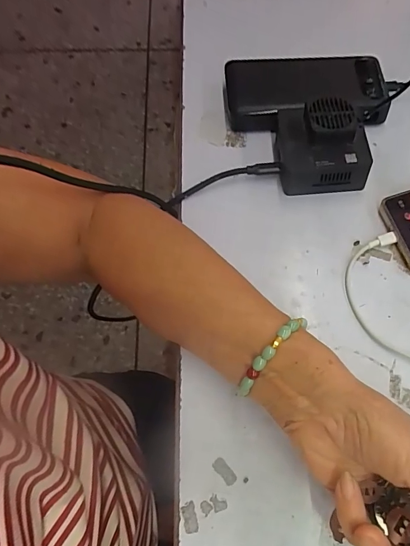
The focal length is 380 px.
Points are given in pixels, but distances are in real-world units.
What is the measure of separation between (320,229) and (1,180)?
0.228m

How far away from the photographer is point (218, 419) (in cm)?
26.2

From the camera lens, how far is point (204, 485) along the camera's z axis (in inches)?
9.50

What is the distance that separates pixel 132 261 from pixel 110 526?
243mm

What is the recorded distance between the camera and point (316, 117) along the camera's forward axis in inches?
13.11

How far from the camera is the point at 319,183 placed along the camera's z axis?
337 mm

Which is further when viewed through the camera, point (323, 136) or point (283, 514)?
point (323, 136)

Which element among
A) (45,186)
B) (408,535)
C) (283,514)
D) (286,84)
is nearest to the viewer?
(408,535)

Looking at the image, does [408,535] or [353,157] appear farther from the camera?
[353,157]

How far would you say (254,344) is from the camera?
0.227 m

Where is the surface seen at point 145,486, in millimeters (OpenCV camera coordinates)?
(-59, 228, 384)

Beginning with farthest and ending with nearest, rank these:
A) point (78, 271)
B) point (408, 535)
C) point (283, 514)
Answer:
point (78, 271) → point (283, 514) → point (408, 535)

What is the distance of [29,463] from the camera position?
0.844ft

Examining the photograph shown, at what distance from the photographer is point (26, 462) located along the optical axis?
256 mm

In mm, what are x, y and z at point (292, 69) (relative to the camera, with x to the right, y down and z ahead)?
(97, -199, 415)

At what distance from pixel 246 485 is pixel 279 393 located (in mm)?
80

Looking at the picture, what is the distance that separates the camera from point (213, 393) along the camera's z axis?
0.273 meters

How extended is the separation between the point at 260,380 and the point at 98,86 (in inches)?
78.36

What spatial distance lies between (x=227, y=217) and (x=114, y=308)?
3.144 feet

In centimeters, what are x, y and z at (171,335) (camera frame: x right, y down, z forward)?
(-1.9, 4.8, 27.0)

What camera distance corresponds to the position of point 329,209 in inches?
13.53

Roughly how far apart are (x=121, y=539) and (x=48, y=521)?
9.1 cm

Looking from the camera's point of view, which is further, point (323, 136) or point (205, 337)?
point (323, 136)
